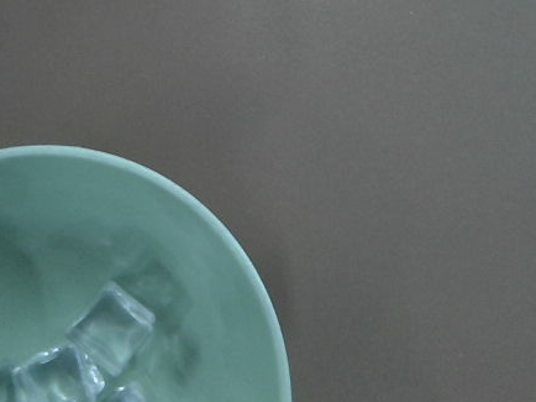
Query: How much is the width of the ice at x=114, y=329? I need it in centimetres.
Result: 2.2
